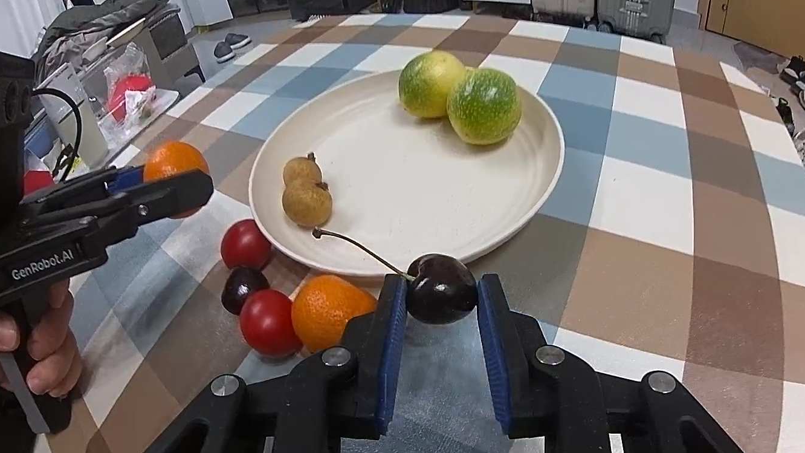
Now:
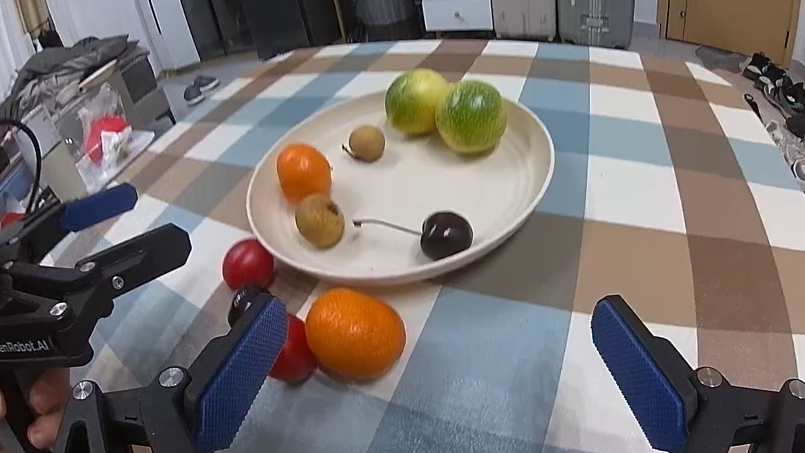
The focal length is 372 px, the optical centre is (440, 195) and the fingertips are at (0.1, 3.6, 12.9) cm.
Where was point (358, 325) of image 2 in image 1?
[341, 309]
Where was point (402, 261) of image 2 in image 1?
[394, 253]
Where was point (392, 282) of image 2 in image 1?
[378, 278]
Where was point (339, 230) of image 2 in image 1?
[326, 215]
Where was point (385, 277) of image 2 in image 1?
[372, 274]
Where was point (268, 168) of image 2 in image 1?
[276, 143]
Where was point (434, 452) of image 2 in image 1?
[399, 450]
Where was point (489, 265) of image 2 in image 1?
[482, 267]
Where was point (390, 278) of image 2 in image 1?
[377, 276]
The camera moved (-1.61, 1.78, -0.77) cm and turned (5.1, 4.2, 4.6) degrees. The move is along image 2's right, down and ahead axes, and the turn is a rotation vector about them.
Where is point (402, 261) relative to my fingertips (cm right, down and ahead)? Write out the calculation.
In image 1: (394, 253)
Lens distortion: small
Corrected for the turn = (394, 253) rotated by (-5.1, -4.2, -4.6) degrees = (371, 293)
Disparity in y = 293 − 261 = 32 px
Pixels from centre = 293 − 195 = 98 px
Depth = (focal length × move down − pixels from centre × move ahead) / disparity = (372 × 1.78 − 98 × (-0.77)) / 32 = (662.16 − (-75.46)) / 32 = 737.62 / 32 = 23.1 cm
Right of the camera = (x − centre x) × depth / focal length = (402 − 440) × 23.1 / 372 = -2.4 cm
Down from the camera = (y − centre y) × depth / focal length = (261 − 195) × 23.1 / 372 = 4.1 cm
From the fingertips = (right, down, depth) − fingertips = (-2.4, 4.1, 23.1) − (0.1, 3.6, 12.9) = (-2.5, 0.5, 10.2) cm
Would closing now pinch that exact spot? no
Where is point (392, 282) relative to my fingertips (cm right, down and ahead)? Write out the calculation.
In image 1: (378, 278)
Lens distortion: small
Corrected for the turn = (378, 278) rotated by (-5.1, -4.2, -4.6) degrees = (356, 321)
Disparity in y = 321 − 282 = 39 px
Pixels from centre = 321 − 195 = 126 px
Depth = (focal length × move down − pixels from centre × move ahead) / disparity = (372 × 1.78 − 126 × (-0.77)) / 39 = (662.16 − (-97.02)) / 39 = 759.18 / 39 = 19.5 cm
Right of the camera ≈ -2.6 cm
Down from the camera ≈ 4.7 cm
From the fingertips = (right, down, depth) − fingertips = (-2.6, 4.7, 19.5) − (0.1, 3.6, 12.9) = (-2.7, 1.1, 6.6) cm
Would closing now pinch that exact spot? no
